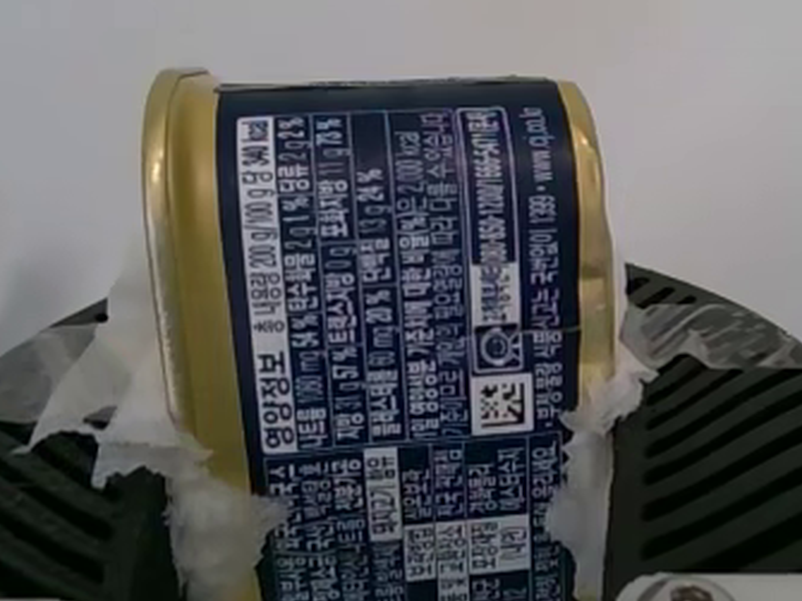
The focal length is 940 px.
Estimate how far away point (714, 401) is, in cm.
10.2
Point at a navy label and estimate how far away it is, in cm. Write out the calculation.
Position in the image: (398, 221)
Edges: (248, 444), (561, 424)
Span in the image = √((561 − 248)² + (444 − 424)²) = 314 px
True span ≈ 3.4 cm
Depth = focal length × true span / span in the image = 940 × 3.4 / 314 = 10.2 cm
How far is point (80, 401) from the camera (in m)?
0.099
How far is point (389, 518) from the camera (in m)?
0.102
